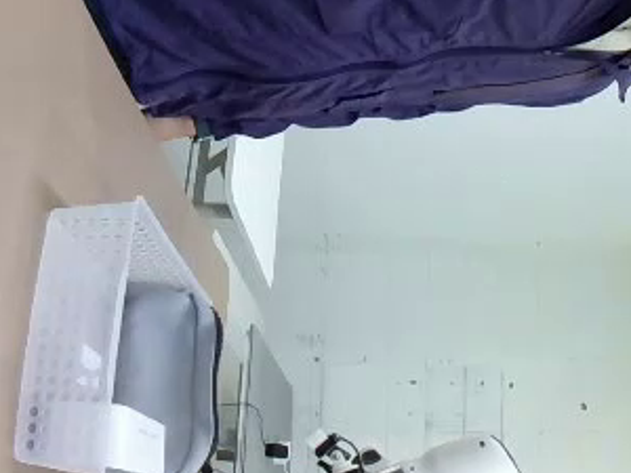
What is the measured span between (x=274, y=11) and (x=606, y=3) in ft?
1.13

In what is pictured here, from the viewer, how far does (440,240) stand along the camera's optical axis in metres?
3.98

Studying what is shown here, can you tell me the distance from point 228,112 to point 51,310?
419 mm

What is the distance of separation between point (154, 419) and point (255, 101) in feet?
1.31

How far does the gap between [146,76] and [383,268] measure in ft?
10.40

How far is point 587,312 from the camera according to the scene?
3770mm

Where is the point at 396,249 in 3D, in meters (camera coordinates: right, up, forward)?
(0.424, -0.064, 3.980)

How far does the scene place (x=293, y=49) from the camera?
31.76 inches

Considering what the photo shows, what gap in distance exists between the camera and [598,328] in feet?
12.24

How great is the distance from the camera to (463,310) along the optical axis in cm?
382.4

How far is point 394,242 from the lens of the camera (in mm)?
3997

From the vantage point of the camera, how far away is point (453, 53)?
2.669ft

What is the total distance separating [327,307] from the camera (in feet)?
12.79

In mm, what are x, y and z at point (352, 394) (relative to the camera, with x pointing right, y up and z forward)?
(177, -781, 3702)

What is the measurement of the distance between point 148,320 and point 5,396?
20.9 cm

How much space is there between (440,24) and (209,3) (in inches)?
9.44

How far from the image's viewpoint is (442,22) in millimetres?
755

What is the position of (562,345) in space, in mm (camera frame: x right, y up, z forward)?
(1263, -551, 3711)
